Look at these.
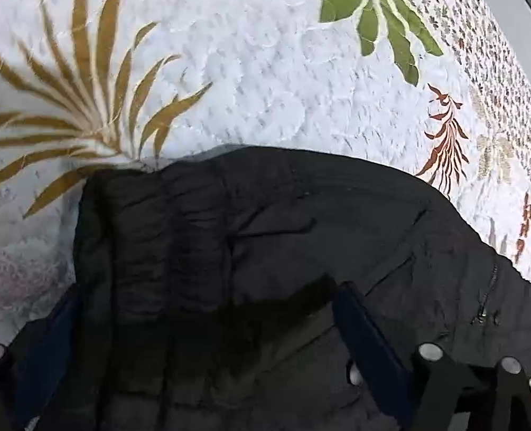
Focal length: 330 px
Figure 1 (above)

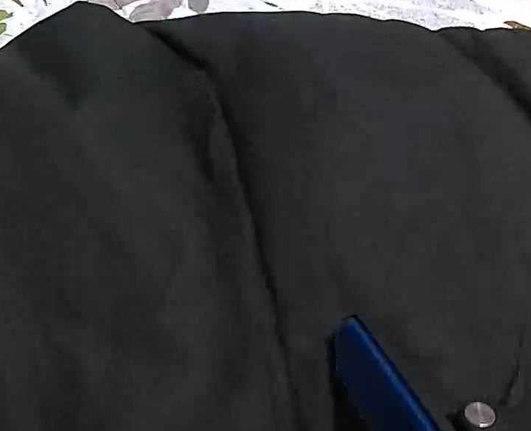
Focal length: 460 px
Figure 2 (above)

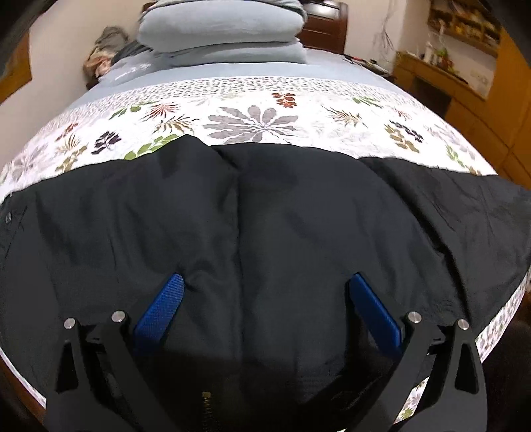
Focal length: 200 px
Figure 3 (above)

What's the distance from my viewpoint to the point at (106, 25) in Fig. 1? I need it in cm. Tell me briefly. I'd say 9.3 centimetres.
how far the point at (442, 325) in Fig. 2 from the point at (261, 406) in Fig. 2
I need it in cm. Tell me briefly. Roughly 6.3 centimetres in a straight line.
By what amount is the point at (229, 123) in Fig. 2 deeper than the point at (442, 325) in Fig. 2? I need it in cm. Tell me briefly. by 2.5 centimetres
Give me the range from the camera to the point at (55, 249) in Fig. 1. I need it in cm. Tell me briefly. Estimated at 9.3 centimetres.
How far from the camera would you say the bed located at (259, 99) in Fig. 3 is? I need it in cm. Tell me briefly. Looks like 39.7 centimetres.
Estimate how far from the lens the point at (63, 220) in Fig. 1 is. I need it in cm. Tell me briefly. About 9.4 centimetres from the camera.
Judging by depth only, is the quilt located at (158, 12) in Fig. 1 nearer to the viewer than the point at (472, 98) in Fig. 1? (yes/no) yes
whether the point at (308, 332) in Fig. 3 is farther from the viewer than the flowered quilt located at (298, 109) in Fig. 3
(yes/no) no
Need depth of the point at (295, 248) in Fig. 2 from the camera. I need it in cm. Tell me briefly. 14.0 centimetres from the camera.
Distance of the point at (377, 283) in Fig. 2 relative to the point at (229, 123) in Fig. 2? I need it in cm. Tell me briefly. Roughly 7.6 centimetres.
